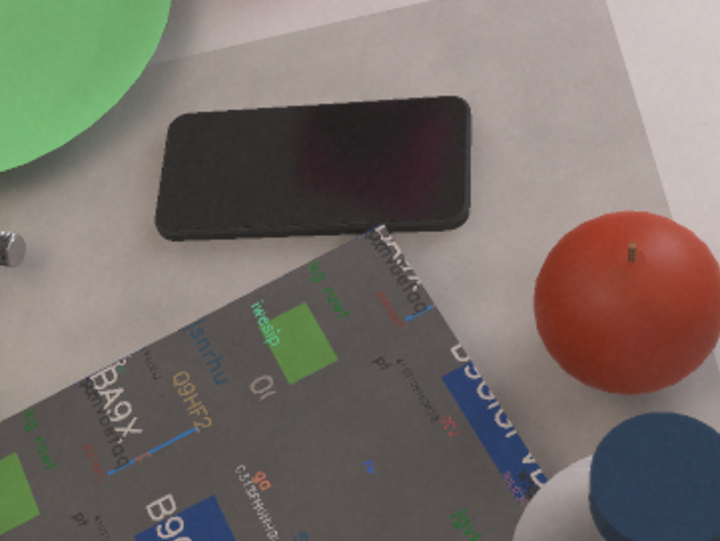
How far is the phone located at (318,170) from me, looking through this camera?
57.7 cm
is the spot at pixel (433,376) further away than 80 cm from cam
nope
What's the depth of the spot at pixel (549,270) in this frame?
48.5 cm
Estimate how far from the lens the spot at pixel (88,410) is.
50.9 cm
How far is the spot at pixel (30,530) from where the picture was taken?
48.6 cm
Give me the range from the camera to the spot at pixel (419,394).
49.2 cm
Not the pixel distance, the real one: how far is the spot at pixel (441,202) from the phone located at (318,170)?
5.9 cm
